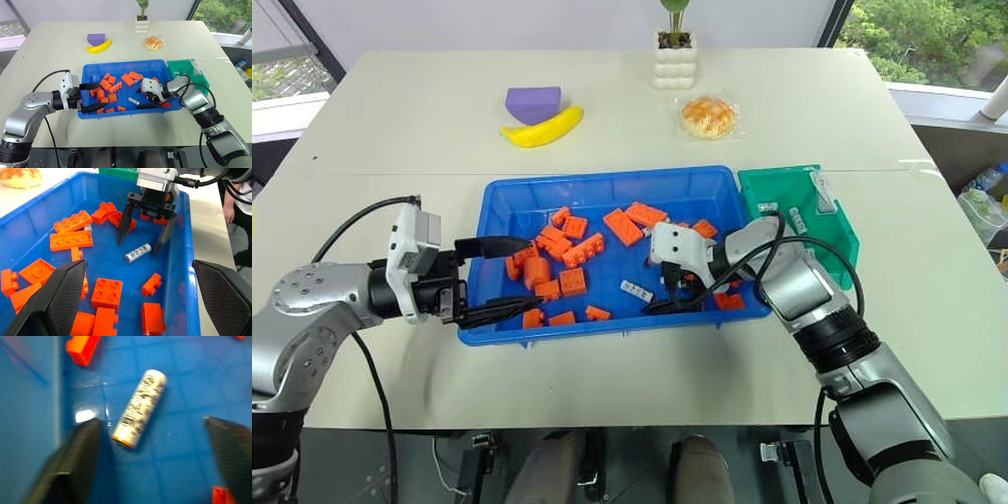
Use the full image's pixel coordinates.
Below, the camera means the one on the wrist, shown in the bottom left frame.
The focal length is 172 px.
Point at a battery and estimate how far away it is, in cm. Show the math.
Pixel: (140, 408)
Opposite edges: (122, 444), (158, 371)
Apparent size = sqrt((158 - 122)**2 + (444 - 371)**2) = 81 px
Actual size ~ 4.9 cm
Distance from the camera = focal length * actual size / apparent size = 172 * 4.9 / 81 = 10.4 cm
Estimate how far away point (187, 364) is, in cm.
11.8
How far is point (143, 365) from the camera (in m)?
0.12
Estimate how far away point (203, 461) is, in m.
0.10
